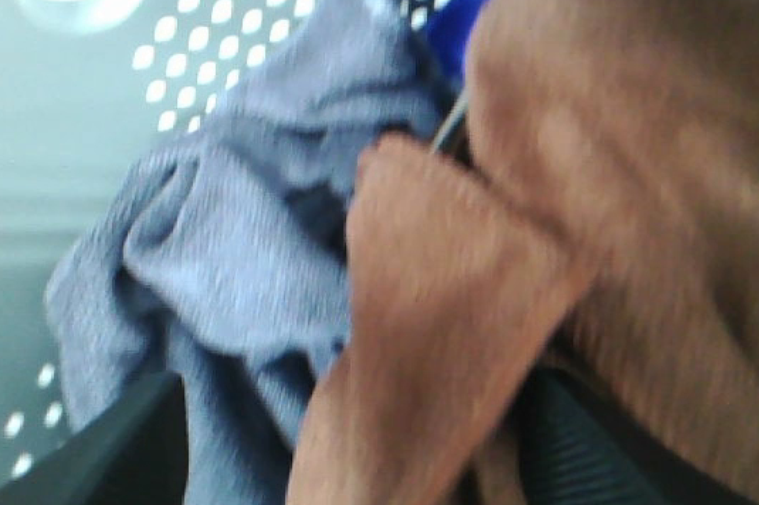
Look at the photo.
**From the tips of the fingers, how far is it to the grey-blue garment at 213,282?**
That's about 6.3 centimetres.

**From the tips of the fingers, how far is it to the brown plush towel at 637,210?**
That's about 6.3 centimetres.

